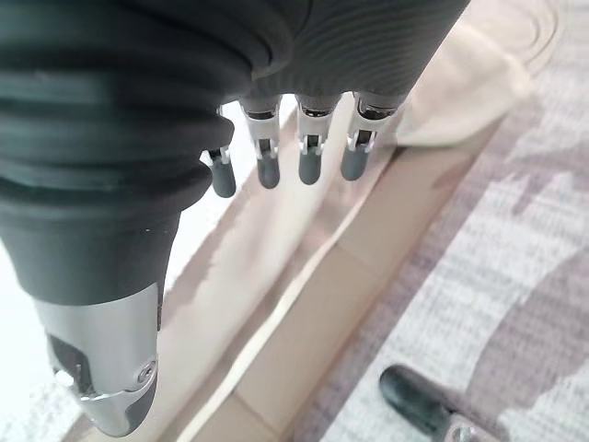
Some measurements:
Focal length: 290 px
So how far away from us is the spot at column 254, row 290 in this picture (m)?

0.294 metres

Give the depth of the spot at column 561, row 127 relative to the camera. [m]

0.630 metres

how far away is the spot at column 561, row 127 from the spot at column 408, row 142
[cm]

52.6 centimetres

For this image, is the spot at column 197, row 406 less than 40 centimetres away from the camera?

yes

